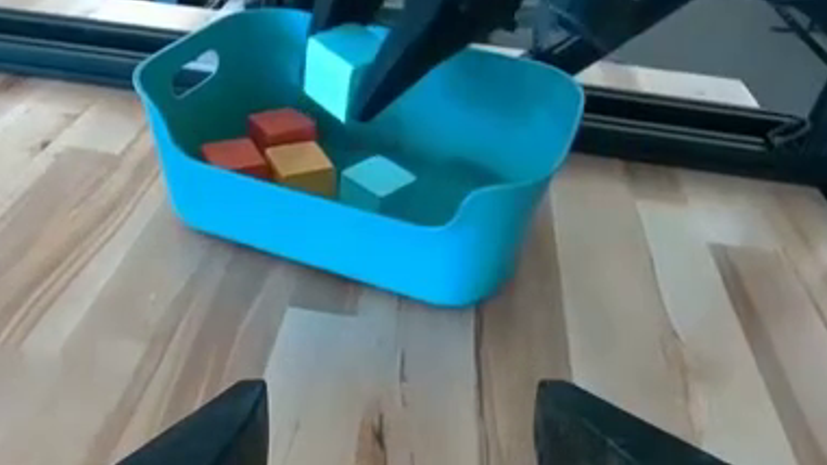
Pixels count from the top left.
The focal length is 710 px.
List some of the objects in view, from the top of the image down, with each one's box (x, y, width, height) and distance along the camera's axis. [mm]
1. blue plastic bin: [135, 9, 449, 297]; 397 mm
2. orange wooden cube: [247, 109, 70, 41]; 404 mm
3. orange wooden cube: [202, 139, 69, 41]; 379 mm
4. orange wooden cube: [265, 141, 71, 57]; 371 mm

